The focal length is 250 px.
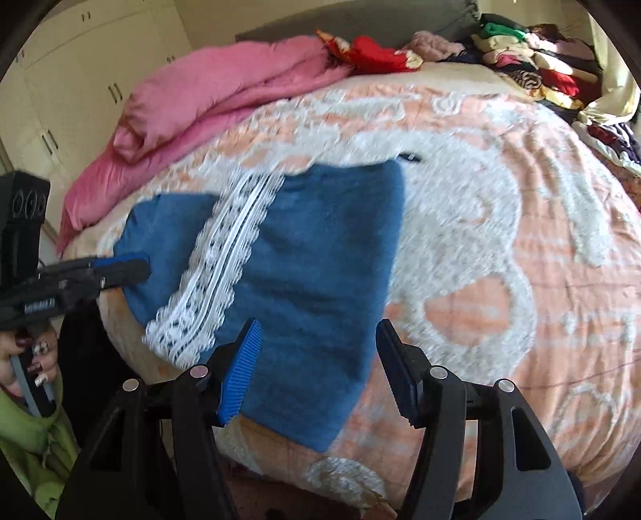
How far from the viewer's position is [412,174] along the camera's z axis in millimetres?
238

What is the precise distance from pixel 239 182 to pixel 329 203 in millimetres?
96

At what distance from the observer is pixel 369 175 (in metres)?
0.213

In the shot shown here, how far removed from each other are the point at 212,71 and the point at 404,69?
770mm

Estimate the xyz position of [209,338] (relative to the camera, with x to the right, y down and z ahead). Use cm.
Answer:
(-8.0, 5.5, 16.3)

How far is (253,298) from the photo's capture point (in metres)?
0.183

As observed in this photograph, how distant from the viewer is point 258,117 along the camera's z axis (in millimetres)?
549

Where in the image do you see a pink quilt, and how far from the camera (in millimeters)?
[208,96], 489 millimeters

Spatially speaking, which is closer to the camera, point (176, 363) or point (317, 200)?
point (176, 363)

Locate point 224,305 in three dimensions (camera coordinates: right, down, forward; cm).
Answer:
(-7.3, 3.2, 18.1)

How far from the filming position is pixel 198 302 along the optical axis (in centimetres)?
18.6

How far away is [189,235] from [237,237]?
0.085 m

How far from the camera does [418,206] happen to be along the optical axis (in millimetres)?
200

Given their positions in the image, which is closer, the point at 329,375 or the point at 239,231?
the point at 329,375

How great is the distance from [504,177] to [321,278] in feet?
0.743

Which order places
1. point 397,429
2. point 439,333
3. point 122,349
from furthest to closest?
point 122,349
point 439,333
point 397,429

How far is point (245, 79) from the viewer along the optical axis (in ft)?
1.801

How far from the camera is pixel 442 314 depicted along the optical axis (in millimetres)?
141
